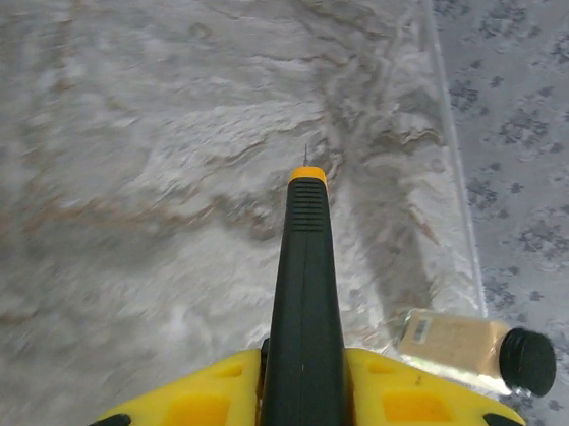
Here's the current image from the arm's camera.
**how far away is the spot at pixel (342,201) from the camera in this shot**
Around 319 millimetres.

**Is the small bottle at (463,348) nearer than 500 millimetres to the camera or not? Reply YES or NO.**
YES.

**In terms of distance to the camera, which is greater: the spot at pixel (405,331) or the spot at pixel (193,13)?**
The spot at pixel (405,331).

